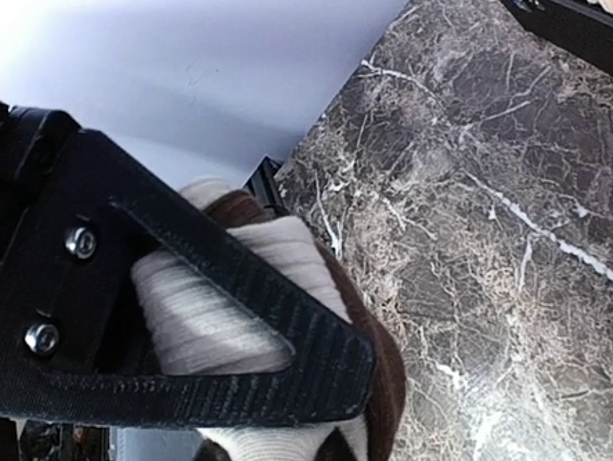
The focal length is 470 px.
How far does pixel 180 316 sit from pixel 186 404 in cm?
1.8

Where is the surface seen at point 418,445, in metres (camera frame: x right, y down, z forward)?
(0.078, 0.147, 0.298)

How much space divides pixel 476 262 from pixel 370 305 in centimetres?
10.5

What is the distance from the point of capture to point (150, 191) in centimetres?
9.2

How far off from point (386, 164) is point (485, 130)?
0.366ft

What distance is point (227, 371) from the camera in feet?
0.281

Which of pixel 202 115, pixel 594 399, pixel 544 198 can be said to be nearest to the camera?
pixel 594 399

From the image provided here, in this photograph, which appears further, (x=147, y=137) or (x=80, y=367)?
(x=147, y=137)

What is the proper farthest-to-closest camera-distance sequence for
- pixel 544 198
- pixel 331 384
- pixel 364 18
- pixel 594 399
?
pixel 364 18 > pixel 544 198 > pixel 594 399 > pixel 331 384

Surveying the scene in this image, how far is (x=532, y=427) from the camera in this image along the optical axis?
9.50 inches

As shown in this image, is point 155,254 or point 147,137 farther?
point 147,137

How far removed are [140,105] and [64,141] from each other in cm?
53.9

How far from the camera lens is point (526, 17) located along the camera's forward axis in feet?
1.056

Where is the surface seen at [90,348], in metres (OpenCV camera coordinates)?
(-0.044, 0.025, 0.089)

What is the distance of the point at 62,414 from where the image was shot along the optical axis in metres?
0.078

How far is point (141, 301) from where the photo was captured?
0.316ft

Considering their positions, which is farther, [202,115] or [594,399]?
[202,115]

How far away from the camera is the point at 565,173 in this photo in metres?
0.287

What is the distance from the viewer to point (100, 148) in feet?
0.306

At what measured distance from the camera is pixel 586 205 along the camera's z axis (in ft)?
0.876

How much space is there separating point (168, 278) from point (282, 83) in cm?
55.4

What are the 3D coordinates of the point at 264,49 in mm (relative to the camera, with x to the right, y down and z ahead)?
(-51, -232, 575)

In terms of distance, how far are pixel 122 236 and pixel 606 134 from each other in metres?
0.302
